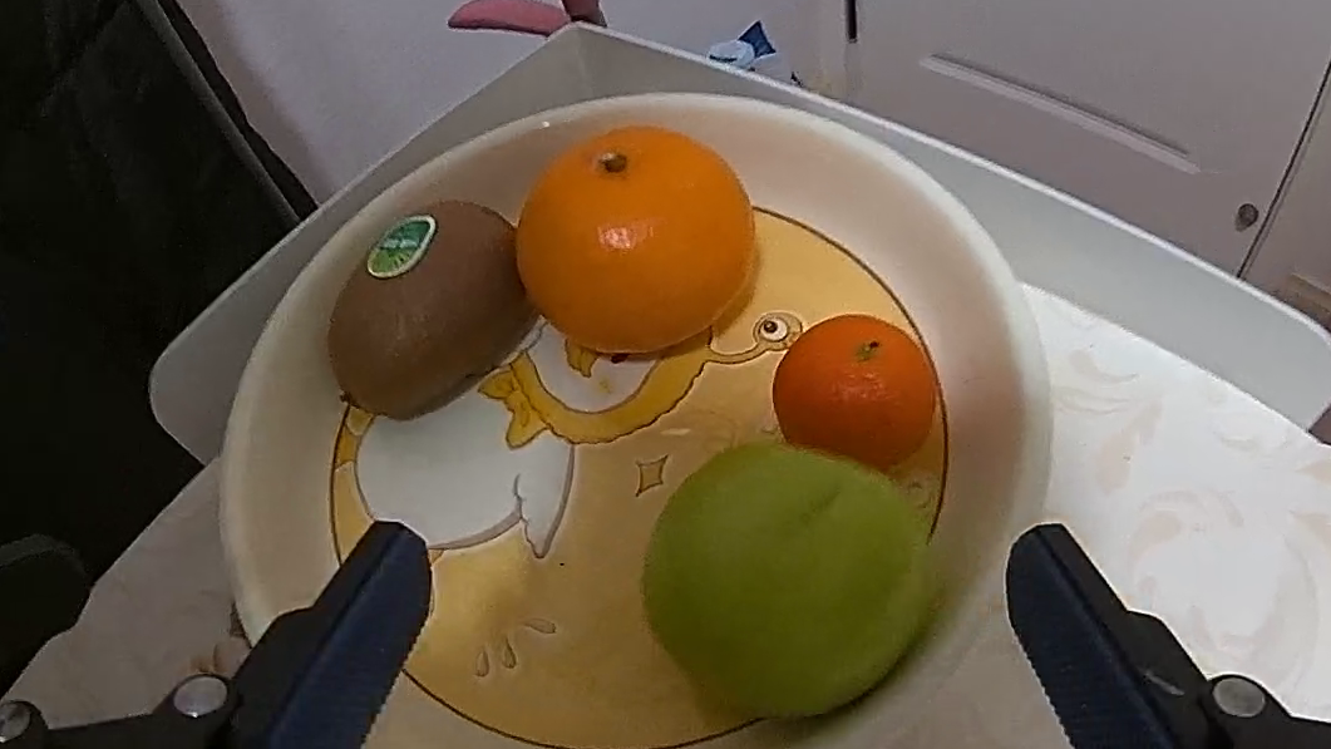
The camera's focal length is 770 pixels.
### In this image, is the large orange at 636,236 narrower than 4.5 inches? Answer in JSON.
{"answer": true}

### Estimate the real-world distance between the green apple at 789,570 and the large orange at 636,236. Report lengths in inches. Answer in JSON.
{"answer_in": 3.4}

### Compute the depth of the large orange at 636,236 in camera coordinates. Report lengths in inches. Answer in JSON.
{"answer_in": 6.8}

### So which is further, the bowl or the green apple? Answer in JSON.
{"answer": "bowl"}

